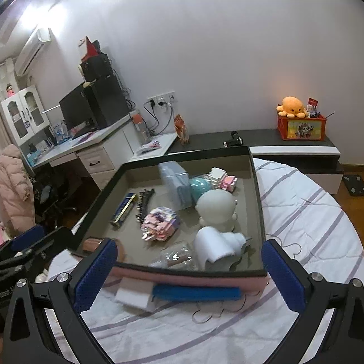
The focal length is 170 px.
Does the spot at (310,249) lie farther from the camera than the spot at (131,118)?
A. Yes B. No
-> B.
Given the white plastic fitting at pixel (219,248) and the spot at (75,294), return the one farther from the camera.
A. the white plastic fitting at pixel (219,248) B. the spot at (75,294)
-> A.
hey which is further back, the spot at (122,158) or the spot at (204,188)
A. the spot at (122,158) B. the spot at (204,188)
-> A.
